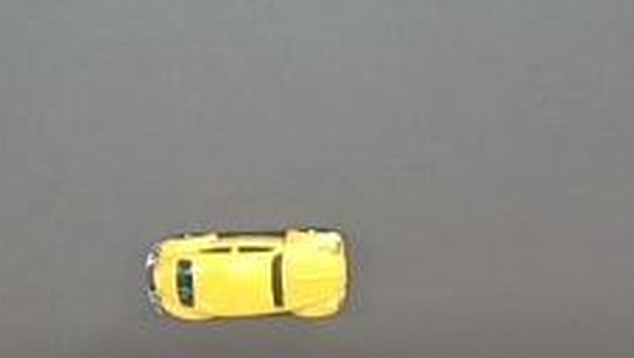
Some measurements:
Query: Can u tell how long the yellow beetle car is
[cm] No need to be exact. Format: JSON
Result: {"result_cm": 11}
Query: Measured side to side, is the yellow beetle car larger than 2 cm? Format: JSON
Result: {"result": true}
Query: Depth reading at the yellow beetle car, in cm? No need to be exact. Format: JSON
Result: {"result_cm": 58}
